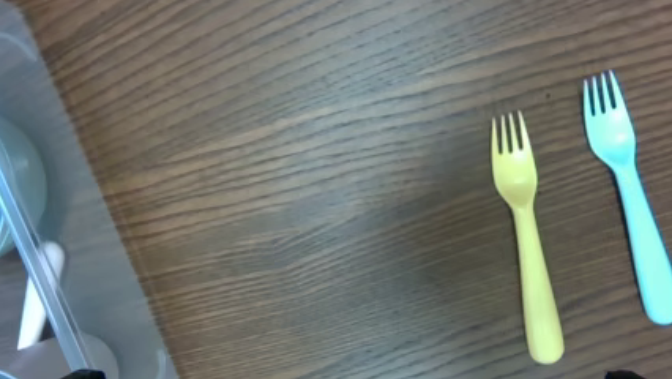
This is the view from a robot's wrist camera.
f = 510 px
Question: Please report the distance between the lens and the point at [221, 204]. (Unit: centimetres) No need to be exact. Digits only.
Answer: 34

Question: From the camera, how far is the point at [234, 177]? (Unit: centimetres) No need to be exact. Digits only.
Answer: 34

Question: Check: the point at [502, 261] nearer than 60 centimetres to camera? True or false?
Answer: True.

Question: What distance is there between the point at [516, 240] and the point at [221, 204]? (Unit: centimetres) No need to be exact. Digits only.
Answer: 19

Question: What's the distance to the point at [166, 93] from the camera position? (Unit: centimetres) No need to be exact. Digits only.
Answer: 34

